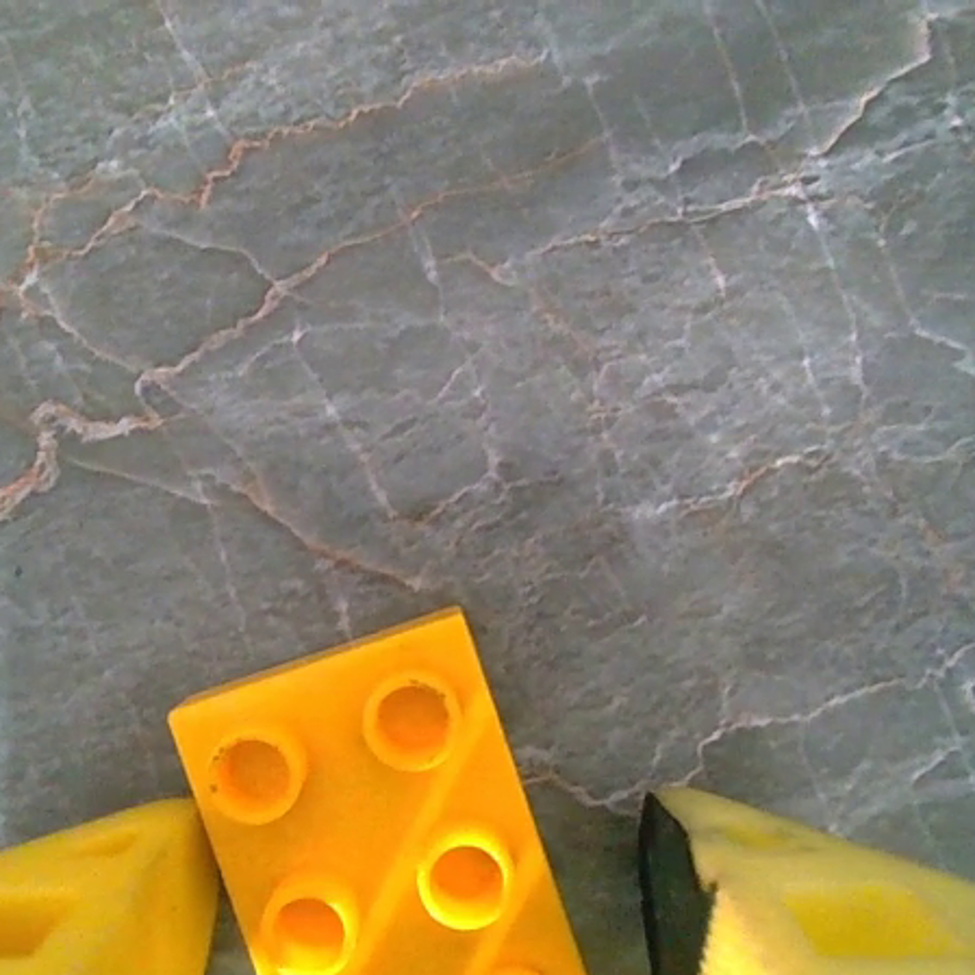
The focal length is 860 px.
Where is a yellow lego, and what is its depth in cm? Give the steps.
Location: (355, 782)
Edges: (239, 922), (531, 823)
Apparent size = sqrt((531 - 239)**2 + (922 - 823)**2) = 308 px
Physical size ~ 3.1 cm
Distance = focal length * physical size / apparent size = 860 * 3.1 / 308 = 8.7 cm
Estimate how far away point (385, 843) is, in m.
0.083
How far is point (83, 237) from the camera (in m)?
0.095
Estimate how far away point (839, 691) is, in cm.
9.4
